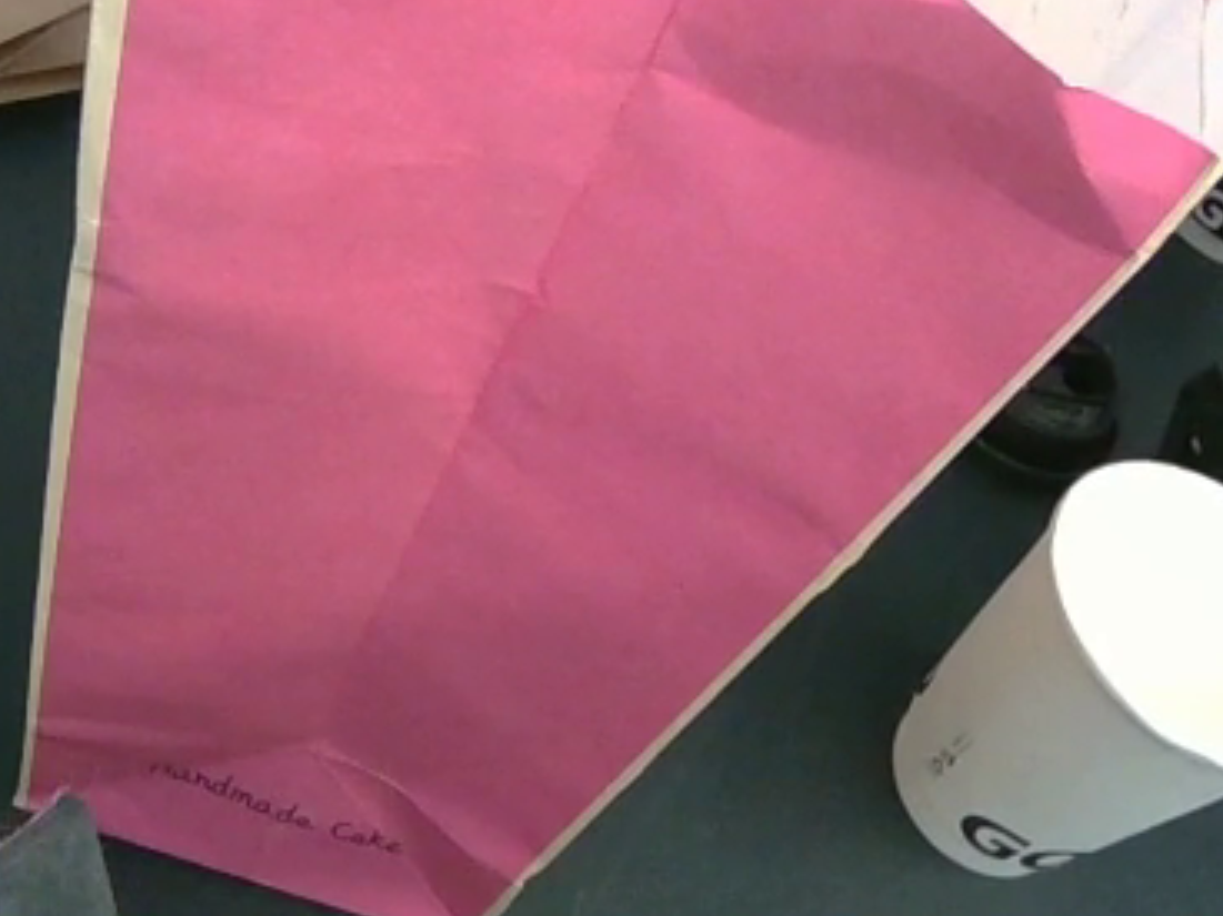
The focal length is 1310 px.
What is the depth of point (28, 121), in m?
0.41
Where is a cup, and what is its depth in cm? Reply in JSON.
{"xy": [1158, 664], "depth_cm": 30.2}
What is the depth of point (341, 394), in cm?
17.9
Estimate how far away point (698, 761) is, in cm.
36.8
